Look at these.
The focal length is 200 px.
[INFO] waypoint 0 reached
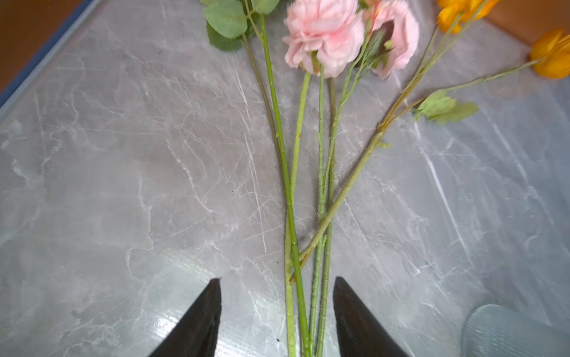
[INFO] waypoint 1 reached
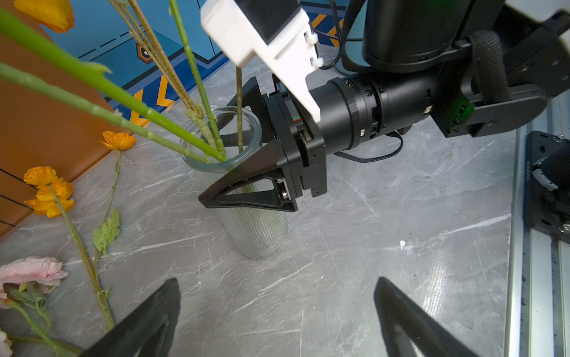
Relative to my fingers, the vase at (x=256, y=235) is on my left.
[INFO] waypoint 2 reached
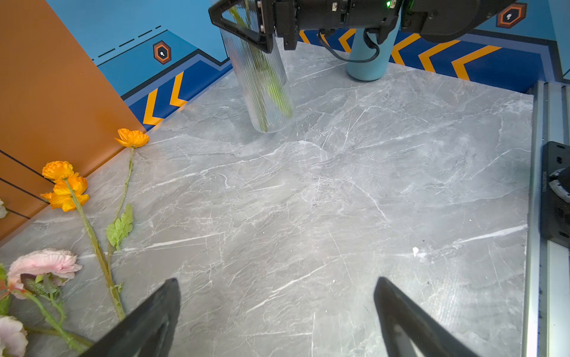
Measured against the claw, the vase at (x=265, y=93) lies left.
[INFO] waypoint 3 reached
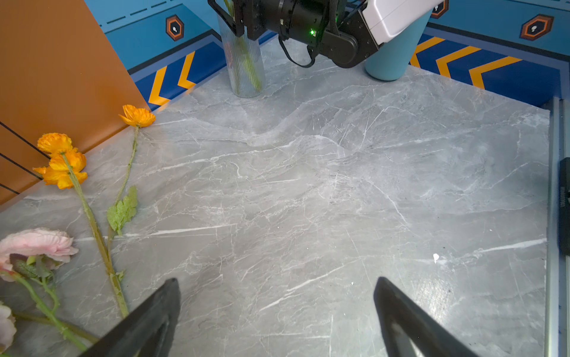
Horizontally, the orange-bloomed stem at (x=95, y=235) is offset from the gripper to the left.
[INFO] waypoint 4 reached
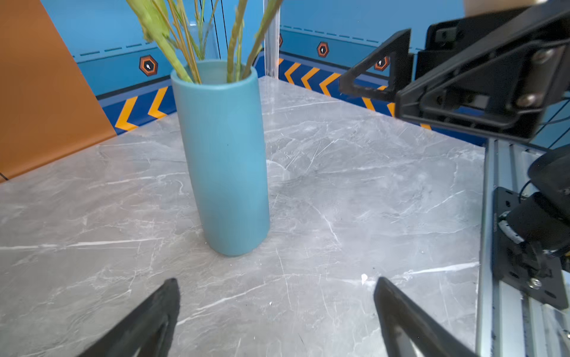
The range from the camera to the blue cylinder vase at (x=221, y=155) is 18 cm.
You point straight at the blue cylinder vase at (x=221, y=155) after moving 5 cm left and 2 cm up.
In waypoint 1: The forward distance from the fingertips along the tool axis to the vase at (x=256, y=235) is 14 cm.
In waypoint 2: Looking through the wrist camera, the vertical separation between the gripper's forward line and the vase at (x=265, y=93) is 5 cm up.
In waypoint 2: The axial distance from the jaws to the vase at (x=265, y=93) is 28 cm.
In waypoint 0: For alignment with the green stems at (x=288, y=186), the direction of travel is right.
